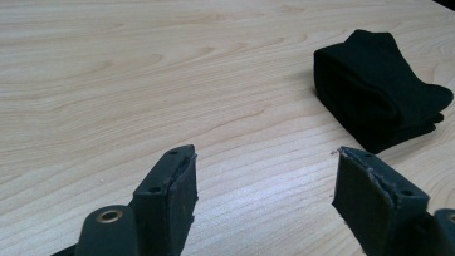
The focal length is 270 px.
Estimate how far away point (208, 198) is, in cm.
15.4
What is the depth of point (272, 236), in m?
0.15
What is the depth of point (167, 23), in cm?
28.0
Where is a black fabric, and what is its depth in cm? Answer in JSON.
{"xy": [383, 103], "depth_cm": 18.1}
